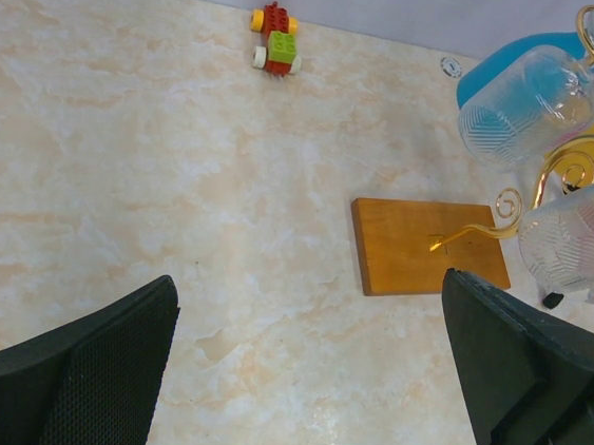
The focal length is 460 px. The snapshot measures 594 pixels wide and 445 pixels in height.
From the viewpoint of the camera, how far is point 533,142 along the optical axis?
32.5 centimetres

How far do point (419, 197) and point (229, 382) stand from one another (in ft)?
1.140

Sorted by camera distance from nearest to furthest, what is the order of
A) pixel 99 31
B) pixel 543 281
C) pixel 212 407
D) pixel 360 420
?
pixel 543 281 → pixel 212 407 → pixel 360 420 → pixel 99 31

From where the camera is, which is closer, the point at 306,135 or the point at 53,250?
the point at 53,250

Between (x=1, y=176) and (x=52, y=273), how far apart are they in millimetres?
111

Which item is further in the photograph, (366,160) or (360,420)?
(366,160)

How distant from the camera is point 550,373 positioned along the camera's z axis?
0.081 m

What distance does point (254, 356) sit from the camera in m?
0.468

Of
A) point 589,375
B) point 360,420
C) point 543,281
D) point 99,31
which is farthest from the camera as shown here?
point 99,31

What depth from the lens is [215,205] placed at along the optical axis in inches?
20.39

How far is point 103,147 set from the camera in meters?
0.500

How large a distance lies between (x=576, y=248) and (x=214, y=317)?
333 millimetres

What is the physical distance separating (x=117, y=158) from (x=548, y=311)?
0.594m

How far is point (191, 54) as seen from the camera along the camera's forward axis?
58.5 centimetres

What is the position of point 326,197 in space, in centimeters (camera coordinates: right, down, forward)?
(3.7, -3.1, 57.0)

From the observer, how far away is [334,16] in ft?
2.214

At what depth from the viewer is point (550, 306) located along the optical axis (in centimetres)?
62.1

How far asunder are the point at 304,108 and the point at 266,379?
1.145 feet

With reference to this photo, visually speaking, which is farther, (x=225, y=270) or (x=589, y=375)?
(x=225, y=270)

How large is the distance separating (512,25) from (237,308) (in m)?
0.632

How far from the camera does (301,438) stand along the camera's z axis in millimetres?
454

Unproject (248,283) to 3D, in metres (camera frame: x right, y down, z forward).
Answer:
(-0.052, 0.065, 0.496)

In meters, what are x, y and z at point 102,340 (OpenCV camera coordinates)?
(-0.041, 0.025, 0.097)
